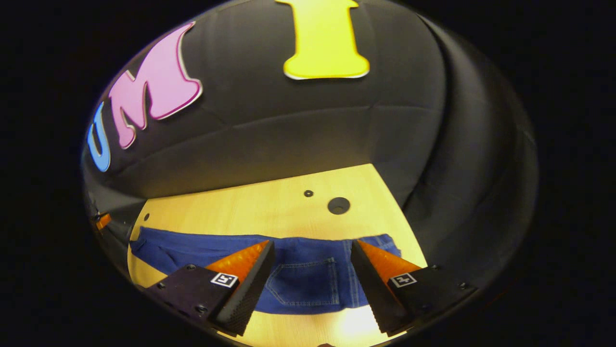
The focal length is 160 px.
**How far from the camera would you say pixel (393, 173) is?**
47.4 cm

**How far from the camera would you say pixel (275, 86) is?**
22.4 cm

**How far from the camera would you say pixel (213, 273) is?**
6.6 cm

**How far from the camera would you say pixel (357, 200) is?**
35.0 cm

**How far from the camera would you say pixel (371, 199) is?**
34.5 cm

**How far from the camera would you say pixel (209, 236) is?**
29.0 cm

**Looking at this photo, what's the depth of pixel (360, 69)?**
20.7 cm

